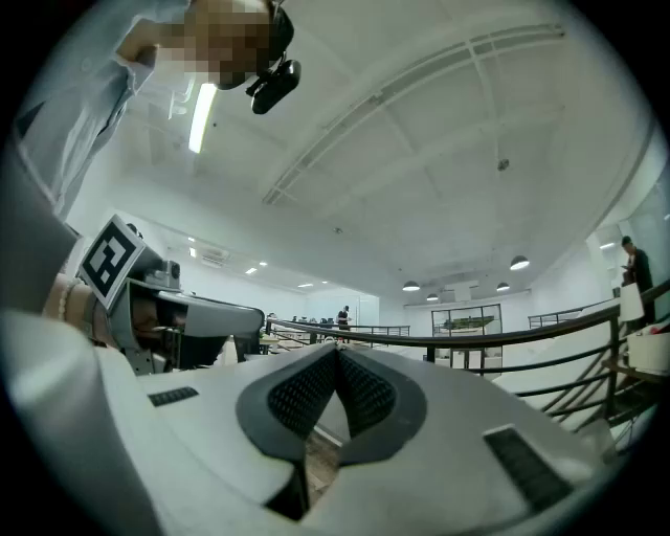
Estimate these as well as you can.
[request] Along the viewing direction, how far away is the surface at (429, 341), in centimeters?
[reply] 99.1
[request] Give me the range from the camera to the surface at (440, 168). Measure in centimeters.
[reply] 224.1
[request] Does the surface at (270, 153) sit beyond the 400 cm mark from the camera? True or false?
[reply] false
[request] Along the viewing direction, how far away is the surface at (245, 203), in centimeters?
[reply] 298.7
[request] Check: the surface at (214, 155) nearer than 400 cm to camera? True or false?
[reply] true
